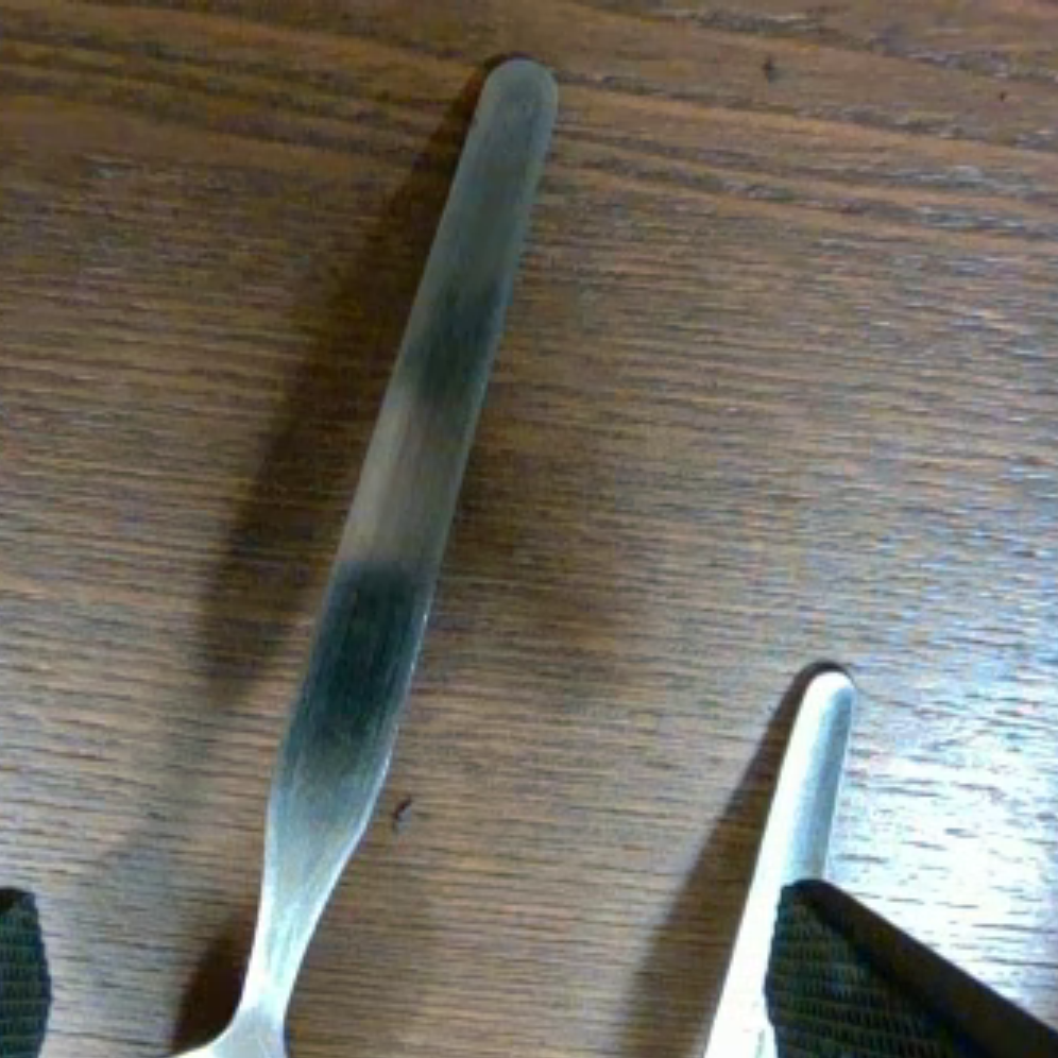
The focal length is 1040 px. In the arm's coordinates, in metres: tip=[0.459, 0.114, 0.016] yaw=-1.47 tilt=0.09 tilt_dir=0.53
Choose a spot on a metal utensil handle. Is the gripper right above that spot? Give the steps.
Metal utensil handle: at (336, 744)
Spot straight below the gripper: (413, 793)
Gap right in the picture ≈ -0.008 m
Gap up in the picture ≈ 0.013 m
Picture right, in the arm's axes = (cos(yaw), sin(yaw)) = (cos(-1.47), sin(-1.47)) = (0.101, -0.995)
Picture up, in the arm's axes = (-sin(yaw), cos(yaw)) = (0.995, 0.101)
Move = gap right × picture right + gap up × picture up = -0.008 × (0.101, -0.995) + 0.013 × (0.995, 0.101) = (0.012, 0.009) m
Target = tip + move = (0.459, 0.114) + (0.012, 0.009) = (0.471, 0.123) m
Length of the move = √(0.012² + 0.009²) = 0.015 m
Lined up (within 0.02 m)? 0.015 < 0.02, so yes
